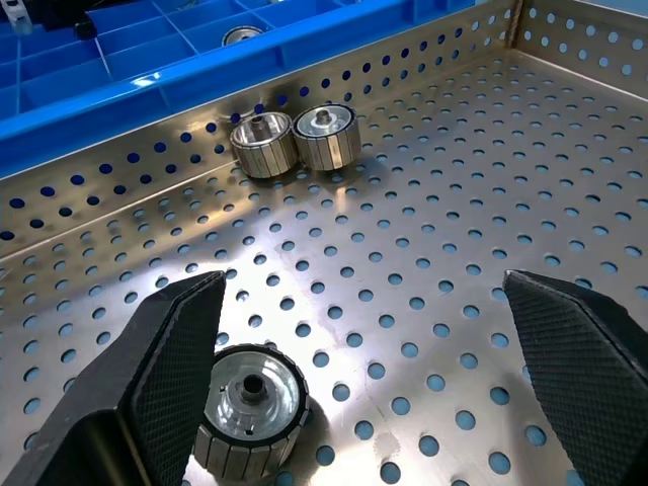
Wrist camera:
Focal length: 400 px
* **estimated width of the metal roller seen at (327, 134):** 3 centimeters
